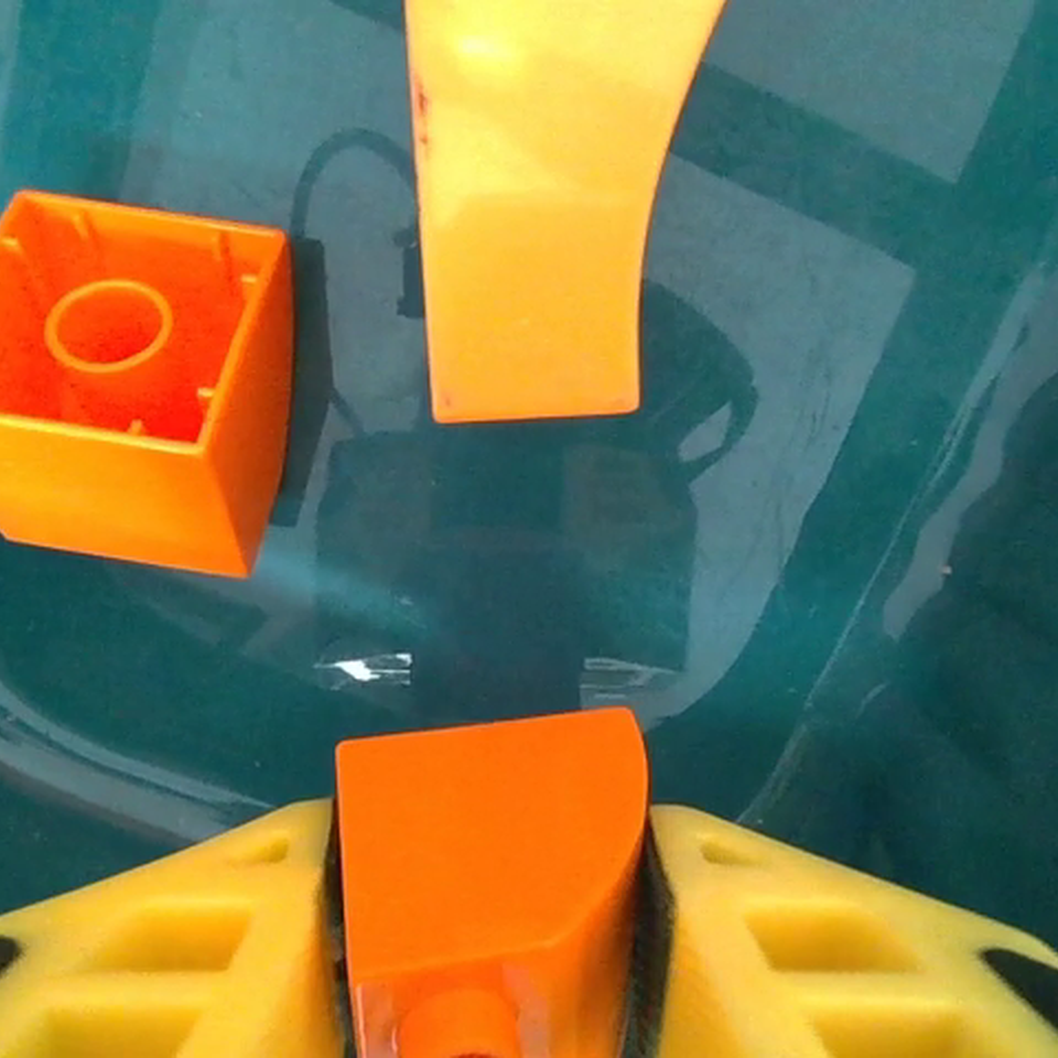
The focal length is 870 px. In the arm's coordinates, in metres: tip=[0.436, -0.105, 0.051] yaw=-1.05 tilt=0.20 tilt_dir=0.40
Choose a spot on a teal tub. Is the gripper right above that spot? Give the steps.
Teal tub: pixel (891, 331)
Where the gripper would land: (493, 851)
Error right in the picture: about 0.052 m
Error up in the picture: about 0.052 m
Picture right, in the arm's axes = (cos(yaw), sin(yaw)) = (cos(-1.05), sin(-1.05)) = (0.498, -0.867)
Picture up, in the arm's axes = (-sin(yaw), cos(yaw)) = (0.867, 0.498)
Move = error right * picture right + error up * picture up = 0.052 * (0.498, -0.867) + 0.052 * (0.867, 0.498) = (0.071, -0.019) m
Goal = tip + move = (0.436, -0.105) + (0.071, -0.019) = (0.507, -0.124) m
Length of the move = sqrt(0.071^2 + (-0.019)^2) = 0.073 m
Lined up (within 0.02 m)? 0.073 >= 0.02, so no
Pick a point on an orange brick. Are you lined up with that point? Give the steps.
Orange brick: pixel (98, 375)
Where the gripper would land: (493, 851)
Error right in the picture: about -0.040 m
Error up in the picture: about 0.051 m
Picture right, in the arm's axes = (cos(yaw), sin(yaw)) = (cos(-1.05), sin(-1.05)) = (0.498, -0.867)
Picture up, in the arm's axes = (-sin(yaw), cos(yaw)) = (0.867, 0.498)
Move = error right * picture right + error up * picture up = -0.040 * (0.498, -0.867) + 0.051 * (0.867, 0.498) = (0.024, 0.060) m
Goal = tip + move = (0.436, -0.105) + (0.024, 0.060) = (0.460, -0.045) m
Length of the move = sqrt(0.024^2 + 0.060^2) = 0.065 m
Lined up (within 0.02 m)? 0.065 >= 0.02, so no
